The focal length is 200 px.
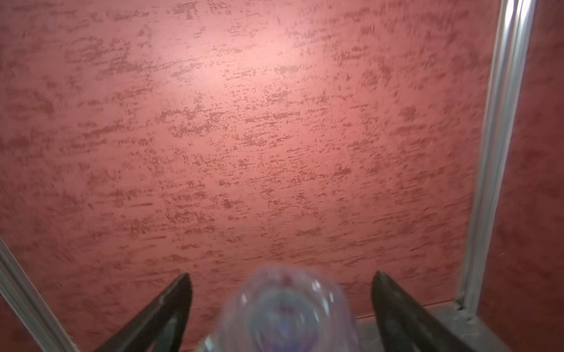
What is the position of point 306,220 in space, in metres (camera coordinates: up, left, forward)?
(-0.116, -0.071, 0.499)

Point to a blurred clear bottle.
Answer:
(283, 314)

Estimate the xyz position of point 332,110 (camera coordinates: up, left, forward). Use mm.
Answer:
(121, -114, 421)

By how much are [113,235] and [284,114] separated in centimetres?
49.0

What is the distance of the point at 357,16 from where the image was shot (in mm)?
374

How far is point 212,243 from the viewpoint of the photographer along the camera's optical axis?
19.73 inches

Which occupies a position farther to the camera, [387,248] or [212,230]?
[387,248]

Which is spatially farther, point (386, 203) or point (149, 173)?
point (386, 203)

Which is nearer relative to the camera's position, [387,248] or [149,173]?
[149,173]

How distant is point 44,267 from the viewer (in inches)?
19.65

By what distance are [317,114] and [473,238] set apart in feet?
1.820

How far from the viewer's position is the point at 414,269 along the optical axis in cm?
58.0

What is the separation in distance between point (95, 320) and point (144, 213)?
0.380m

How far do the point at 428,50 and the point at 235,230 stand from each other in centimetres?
56.3

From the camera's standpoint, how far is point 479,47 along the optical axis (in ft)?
1.362

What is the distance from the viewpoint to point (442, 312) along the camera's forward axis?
23.12 inches

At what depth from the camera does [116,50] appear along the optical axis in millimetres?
362

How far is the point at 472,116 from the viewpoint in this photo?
459mm
